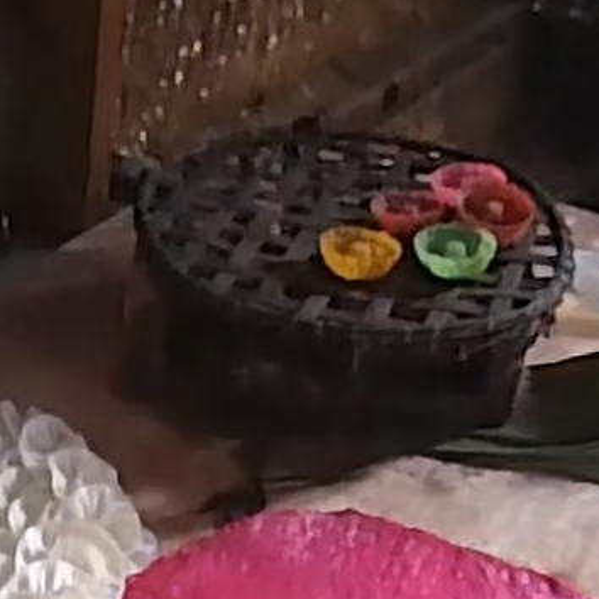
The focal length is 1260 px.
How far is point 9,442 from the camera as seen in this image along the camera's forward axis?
883mm

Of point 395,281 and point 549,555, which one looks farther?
point 395,281

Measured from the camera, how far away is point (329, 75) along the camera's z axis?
2.11 metres

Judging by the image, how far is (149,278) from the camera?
96.4 centimetres

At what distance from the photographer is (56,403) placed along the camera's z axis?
1031mm

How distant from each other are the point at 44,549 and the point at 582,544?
385 mm

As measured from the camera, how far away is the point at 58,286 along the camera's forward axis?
1.18 m

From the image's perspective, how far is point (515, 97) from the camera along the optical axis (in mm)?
2323

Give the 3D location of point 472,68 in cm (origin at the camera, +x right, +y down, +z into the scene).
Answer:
(31.4, -41.7, 232.0)

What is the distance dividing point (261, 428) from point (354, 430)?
75mm

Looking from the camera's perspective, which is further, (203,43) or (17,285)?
(203,43)

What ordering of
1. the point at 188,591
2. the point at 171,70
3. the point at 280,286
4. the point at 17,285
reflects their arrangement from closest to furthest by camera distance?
1. the point at 188,591
2. the point at 280,286
3. the point at 17,285
4. the point at 171,70

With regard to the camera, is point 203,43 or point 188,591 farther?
point 203,43

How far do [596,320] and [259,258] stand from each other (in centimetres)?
37.1

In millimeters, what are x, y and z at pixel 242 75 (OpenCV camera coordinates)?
(-80, -313, 1793)

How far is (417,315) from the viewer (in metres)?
0.94

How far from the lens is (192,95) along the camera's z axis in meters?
1.71

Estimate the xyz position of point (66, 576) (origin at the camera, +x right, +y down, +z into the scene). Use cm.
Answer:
(-14.5, 17.3, 77.5)

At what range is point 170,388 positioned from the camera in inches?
39.89

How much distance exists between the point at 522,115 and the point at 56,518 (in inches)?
66.24

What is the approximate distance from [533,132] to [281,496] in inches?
60.92

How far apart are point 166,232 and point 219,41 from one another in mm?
749

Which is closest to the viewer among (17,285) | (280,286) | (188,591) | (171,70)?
(188,591)
